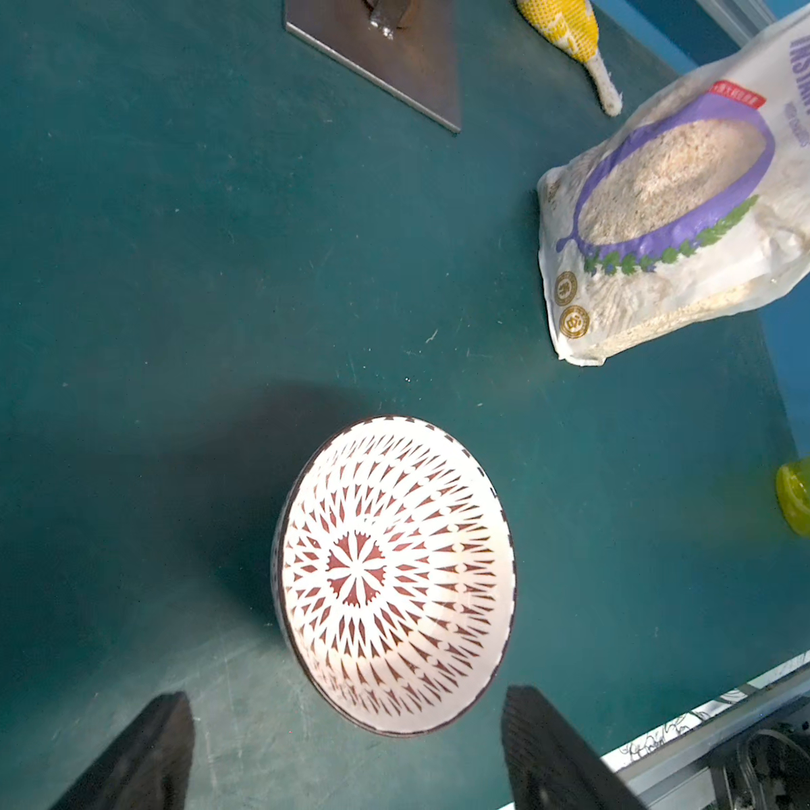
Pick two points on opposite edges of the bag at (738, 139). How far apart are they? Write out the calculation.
Real size ≈ 13.0 cm
Opposite edges: (704, 66), (803, 275)
Size in pixels = √((803 − 704)² + (275 − 66)²) = 231 px
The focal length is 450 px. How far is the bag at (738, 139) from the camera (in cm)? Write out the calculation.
Depth = focal length × real size ÷ size in pixels = 450 × 13.0 ÷ 231 = 25.3 cm
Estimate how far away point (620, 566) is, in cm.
33.0
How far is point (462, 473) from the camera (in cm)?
20.7
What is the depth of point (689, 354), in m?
0.45
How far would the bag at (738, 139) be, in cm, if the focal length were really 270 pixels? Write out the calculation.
Depth = focal length × real size ÷ size in pixels = 270 × 13.0 ÷ 231 = 15.2 cm
